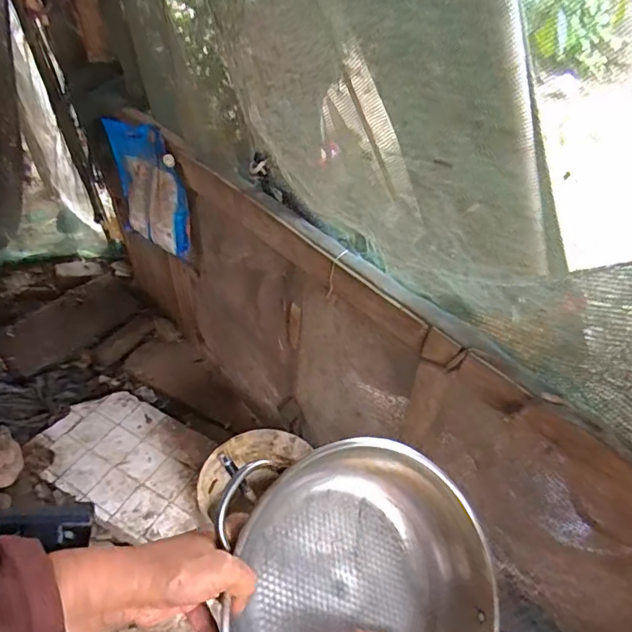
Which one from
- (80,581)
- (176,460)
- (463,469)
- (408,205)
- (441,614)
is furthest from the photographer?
(176,460)

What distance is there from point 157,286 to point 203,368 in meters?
0.332

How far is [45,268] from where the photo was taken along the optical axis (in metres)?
1.915

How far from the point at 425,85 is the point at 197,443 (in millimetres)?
1192

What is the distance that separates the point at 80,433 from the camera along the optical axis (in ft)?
4.874

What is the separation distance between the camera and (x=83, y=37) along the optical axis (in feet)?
4.898

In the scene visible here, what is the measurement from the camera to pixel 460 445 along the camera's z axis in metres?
0.909

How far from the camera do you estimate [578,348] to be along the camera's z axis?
27.34 inches

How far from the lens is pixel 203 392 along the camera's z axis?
1663 mm

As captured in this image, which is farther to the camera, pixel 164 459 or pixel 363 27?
pixel 164 459

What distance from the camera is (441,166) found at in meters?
0.574

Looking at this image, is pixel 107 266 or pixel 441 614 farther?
pixel 107 266

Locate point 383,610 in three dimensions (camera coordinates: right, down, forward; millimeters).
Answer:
(69, 299, 511)

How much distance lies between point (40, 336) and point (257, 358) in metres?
0.809

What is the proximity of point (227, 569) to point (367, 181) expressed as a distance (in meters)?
0.502

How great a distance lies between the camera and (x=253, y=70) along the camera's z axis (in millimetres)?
724

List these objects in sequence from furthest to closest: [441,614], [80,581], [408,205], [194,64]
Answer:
[194,64]
[408,205]
[441,614]
[80,581]

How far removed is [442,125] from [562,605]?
30.59 inches

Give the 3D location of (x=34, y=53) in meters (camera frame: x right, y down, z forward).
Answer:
(-0.820, -0.764, 1.468)

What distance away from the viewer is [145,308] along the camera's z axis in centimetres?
173.7

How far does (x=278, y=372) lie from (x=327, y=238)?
47.1 centimetres

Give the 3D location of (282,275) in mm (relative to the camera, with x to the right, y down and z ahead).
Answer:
(-68, -82, 1017)

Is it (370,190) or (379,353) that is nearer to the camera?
(370,190)
